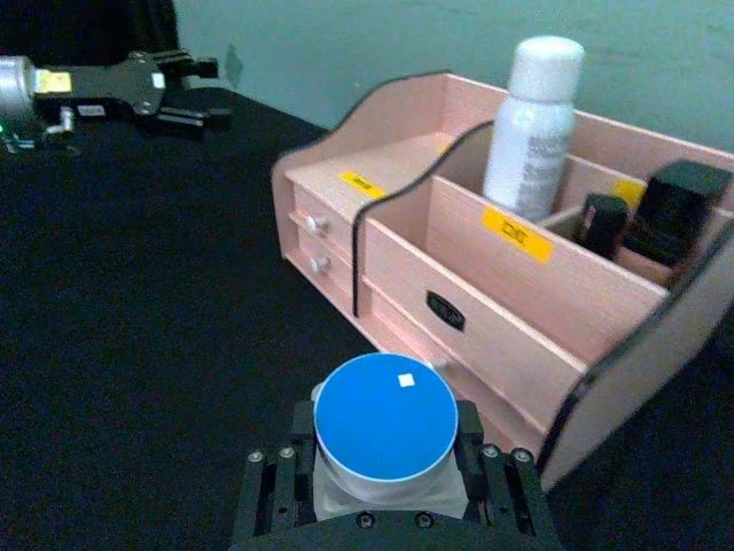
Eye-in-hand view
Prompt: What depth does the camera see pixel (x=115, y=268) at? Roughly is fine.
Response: 40 cm

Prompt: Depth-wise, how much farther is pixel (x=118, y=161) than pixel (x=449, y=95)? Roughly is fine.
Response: 17 cm

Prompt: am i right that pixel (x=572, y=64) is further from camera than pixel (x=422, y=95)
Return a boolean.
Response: false

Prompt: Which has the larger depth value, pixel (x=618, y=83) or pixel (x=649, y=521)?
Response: pixel (x=618, y=83)

